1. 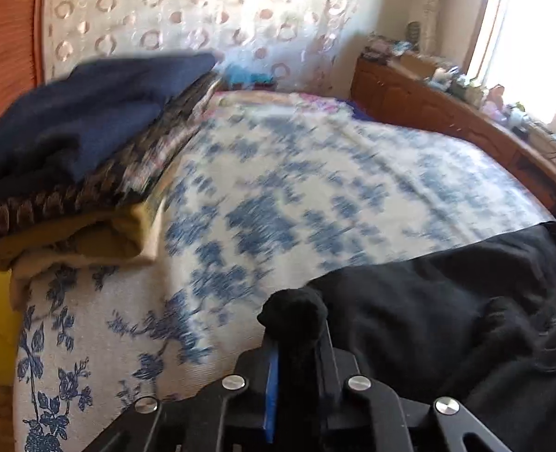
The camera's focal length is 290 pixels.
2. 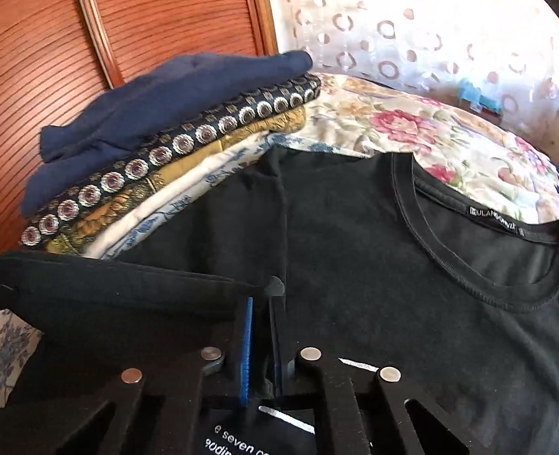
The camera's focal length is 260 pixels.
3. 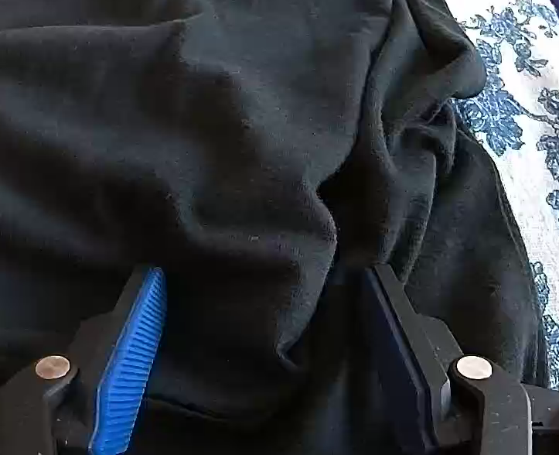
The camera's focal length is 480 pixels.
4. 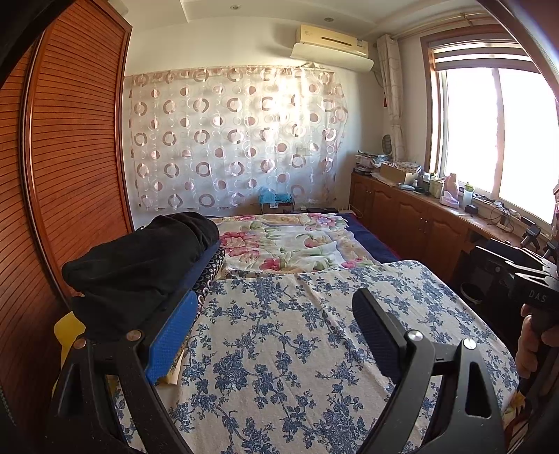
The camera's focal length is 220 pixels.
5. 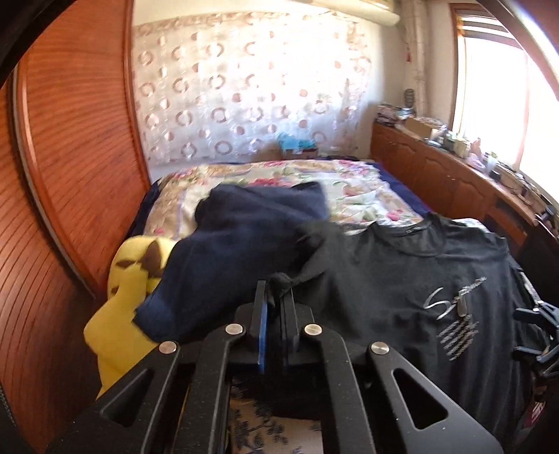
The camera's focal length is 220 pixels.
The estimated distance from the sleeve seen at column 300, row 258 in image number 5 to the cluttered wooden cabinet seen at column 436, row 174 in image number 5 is 175.0 centimeters.
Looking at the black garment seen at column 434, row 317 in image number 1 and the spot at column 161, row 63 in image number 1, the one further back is the spot at column 161, row 63 in image number 1.
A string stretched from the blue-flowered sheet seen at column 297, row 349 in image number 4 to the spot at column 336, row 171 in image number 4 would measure 217.6 centimeters.
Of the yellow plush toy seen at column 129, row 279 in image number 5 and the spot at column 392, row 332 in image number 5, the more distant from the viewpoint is the yellow plush toy seen at column 129, row 279 in image number 5.
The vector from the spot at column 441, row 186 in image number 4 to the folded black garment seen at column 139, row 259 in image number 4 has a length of 193.8 centimeters.
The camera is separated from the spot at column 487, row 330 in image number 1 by 12.4 centimeters.
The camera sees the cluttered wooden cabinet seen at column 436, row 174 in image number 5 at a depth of 129.9 centimeters.
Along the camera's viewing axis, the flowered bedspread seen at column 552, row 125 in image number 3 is 16.5 centimeters out.
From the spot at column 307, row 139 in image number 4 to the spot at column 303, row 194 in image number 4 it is 56.9 centimeters.
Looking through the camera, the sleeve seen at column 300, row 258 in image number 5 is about 17.5 centimeters away.
